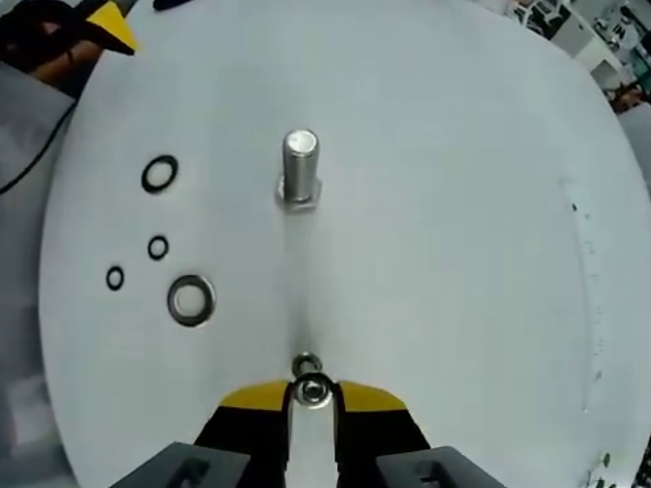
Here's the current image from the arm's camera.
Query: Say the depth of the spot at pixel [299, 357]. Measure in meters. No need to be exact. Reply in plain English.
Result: Looking through the camera, the spot at pixel [299, 357] is about 0.17 m away.
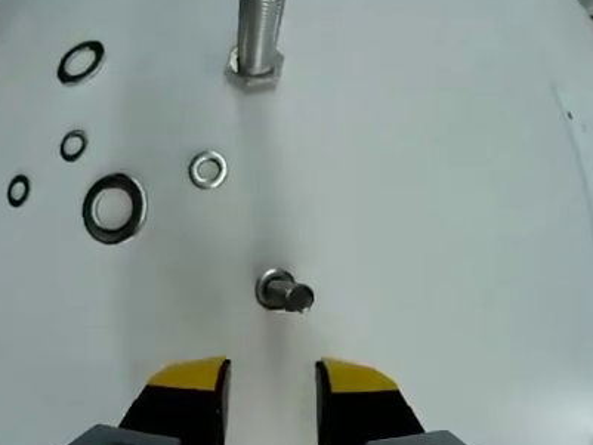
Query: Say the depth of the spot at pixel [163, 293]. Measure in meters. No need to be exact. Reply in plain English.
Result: Looking through the camera, the spot at pixel [163, 293] is about 0.13 m away.
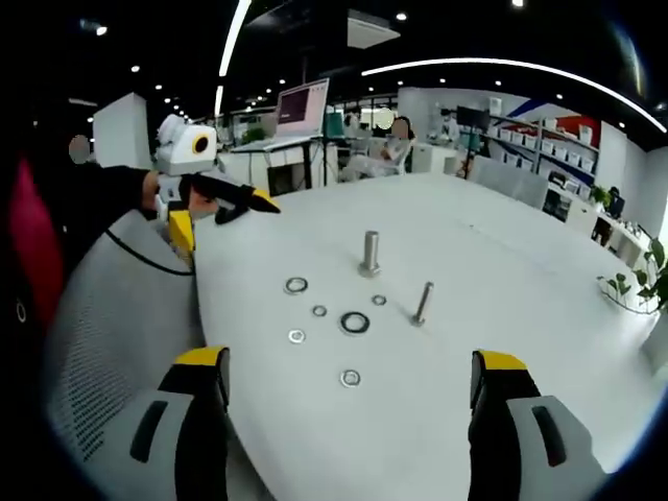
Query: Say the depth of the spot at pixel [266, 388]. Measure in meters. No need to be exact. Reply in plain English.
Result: Looking through the camera, the spot at pixel [266, 388] is about 0.17 m away.
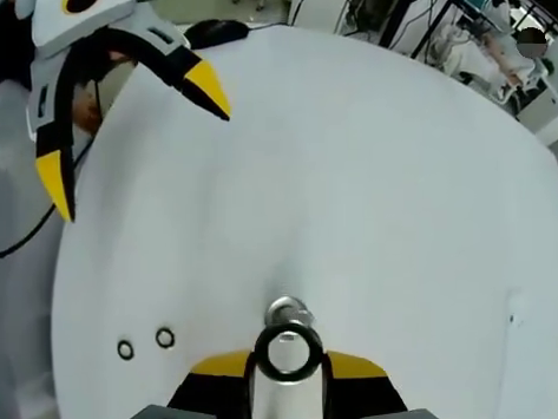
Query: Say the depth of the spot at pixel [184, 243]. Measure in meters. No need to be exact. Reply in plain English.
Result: Looking through the camera, the spot at pixel [184, 243] is about 0.21 m away.
